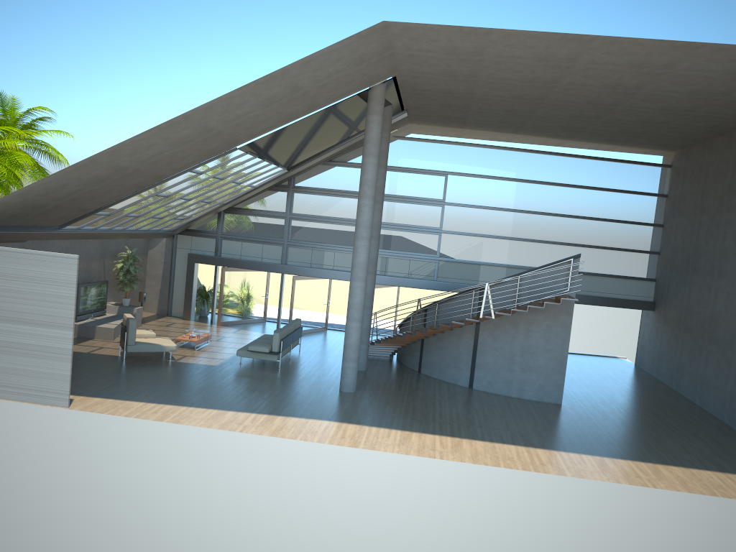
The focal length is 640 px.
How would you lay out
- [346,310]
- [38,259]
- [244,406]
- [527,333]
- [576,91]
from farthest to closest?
[346,310], [527,333], [576,91], [244,406], [38,259]

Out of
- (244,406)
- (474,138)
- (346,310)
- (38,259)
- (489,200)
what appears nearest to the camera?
(38,259)

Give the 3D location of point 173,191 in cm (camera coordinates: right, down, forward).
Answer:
(-486, -211, 1594)

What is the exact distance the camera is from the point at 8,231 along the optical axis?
13.2 m

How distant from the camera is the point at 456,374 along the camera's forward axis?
1623 cm

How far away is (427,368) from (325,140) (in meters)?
6.72

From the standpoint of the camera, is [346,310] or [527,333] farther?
[346,310]

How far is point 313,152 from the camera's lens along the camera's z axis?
59.7 feet

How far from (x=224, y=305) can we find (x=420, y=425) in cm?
1069

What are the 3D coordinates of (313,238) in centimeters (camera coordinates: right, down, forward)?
(-177, -123, 2079)

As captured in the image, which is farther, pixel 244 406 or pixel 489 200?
pixel 489 200

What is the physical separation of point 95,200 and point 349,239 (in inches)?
338

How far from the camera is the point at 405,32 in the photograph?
10873 mm

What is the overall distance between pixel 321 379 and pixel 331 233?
21.4ft

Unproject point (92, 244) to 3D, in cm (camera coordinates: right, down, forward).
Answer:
(-810, -92, 1873)

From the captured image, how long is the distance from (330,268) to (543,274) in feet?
25.5

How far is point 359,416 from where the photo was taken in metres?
12.7

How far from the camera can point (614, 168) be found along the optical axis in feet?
67.3

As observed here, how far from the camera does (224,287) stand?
21216 mm

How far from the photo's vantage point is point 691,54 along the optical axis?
10.5m

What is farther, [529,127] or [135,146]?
[529,127]

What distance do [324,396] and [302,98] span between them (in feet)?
20.7

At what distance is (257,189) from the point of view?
19.9 meters
